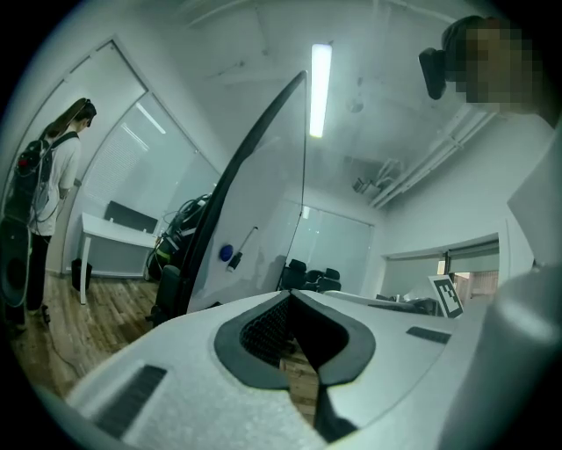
What's the z-distance of the surface at (390,125) from the camera? Use m. Answer: 1.5
At what distance from the camera does the surface at (219,232) appear? Use m. Answer: 0.2
what depth is the surface at (370,221) at
Use m. Answer: 2.6
How far into the scene is the surface at (302,252), counting from the camera? Use m. Answer: 2.6
Give me the range from the camera to the surface at (306,283). Use m. Answer: 1.3
How far back from the lens is the surface at (379,211)? Use m. Answer: 2.6
